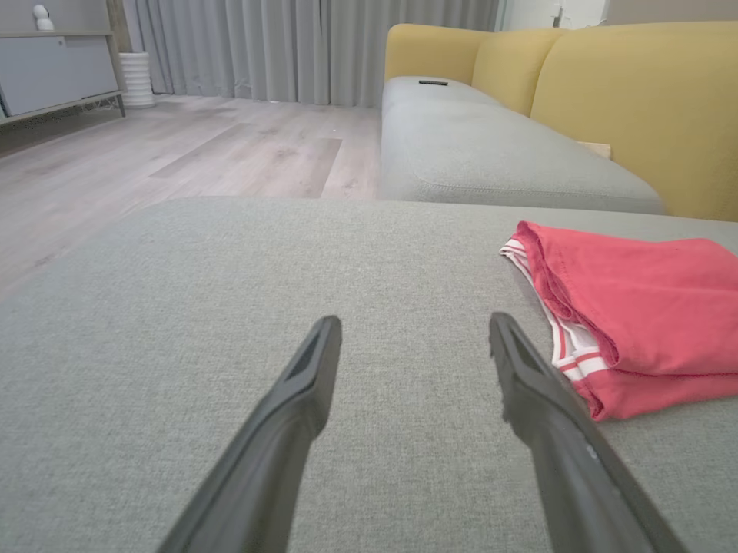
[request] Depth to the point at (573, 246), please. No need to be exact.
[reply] It's roughly 11 inches from the lens.
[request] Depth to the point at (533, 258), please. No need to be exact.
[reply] It's roughly 11 inches from the lens.
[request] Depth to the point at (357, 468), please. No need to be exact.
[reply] It's roughly 7 inches from the lens.
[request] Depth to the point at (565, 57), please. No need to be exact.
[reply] It's roughly 51 inches from the lens.
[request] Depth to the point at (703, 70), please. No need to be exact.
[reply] It's roughly 27 inches from the lens.
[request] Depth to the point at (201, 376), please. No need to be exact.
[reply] It's roughly 9 inches from the lens.
